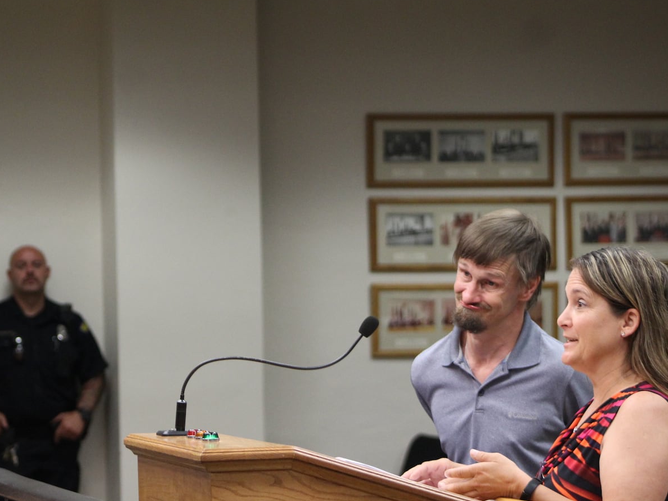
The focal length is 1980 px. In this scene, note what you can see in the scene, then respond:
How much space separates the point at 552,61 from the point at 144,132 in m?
2.45

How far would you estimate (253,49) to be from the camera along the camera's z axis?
9867 millimetres

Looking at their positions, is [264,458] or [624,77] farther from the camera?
[624,77]

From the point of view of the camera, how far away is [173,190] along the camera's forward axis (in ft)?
31.8

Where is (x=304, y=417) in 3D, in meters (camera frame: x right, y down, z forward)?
(-0.15, 0.88, 10.47)

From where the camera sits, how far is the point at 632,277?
3.48m

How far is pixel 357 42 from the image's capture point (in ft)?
34.5

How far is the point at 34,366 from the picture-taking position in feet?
31.7

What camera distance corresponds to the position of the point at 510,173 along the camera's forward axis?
10.6 meters

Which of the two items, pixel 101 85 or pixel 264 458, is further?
pixel 101 85

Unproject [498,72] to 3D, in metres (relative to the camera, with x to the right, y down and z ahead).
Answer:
(0.89, -0.96, 10.71)

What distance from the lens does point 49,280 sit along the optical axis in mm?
10111

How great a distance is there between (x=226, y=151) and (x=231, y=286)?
0.67m

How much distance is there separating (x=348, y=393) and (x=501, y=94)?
1814mm

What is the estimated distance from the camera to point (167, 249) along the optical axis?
9.67m

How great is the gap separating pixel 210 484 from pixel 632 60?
26.2ft

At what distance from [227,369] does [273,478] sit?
6.49 meters

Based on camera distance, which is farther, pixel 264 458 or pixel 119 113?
pixel 119 113

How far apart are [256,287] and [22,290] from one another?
3.78ft

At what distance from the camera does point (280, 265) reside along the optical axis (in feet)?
34.1

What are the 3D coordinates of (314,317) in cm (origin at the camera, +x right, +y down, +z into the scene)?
(-10, 36, 1046)
